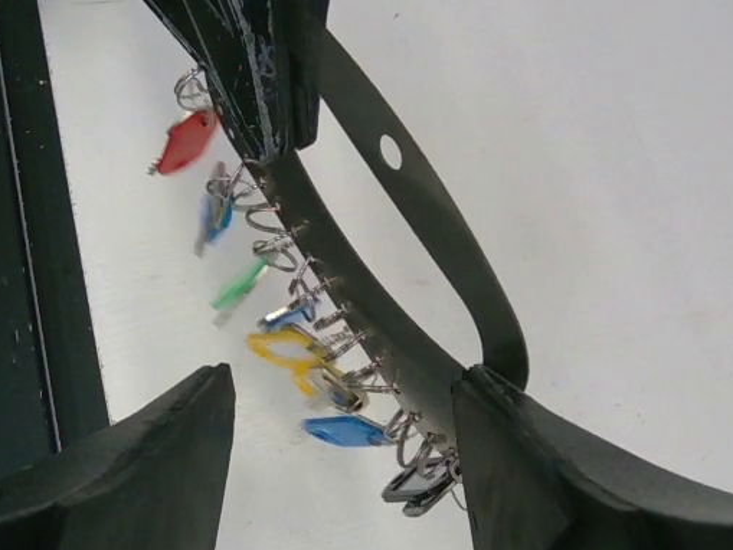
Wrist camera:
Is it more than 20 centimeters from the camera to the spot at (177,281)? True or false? true
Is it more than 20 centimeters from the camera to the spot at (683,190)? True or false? true
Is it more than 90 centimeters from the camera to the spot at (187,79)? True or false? false
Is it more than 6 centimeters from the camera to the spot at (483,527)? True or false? true
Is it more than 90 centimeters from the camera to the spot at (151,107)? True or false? false
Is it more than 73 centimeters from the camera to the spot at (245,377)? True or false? false
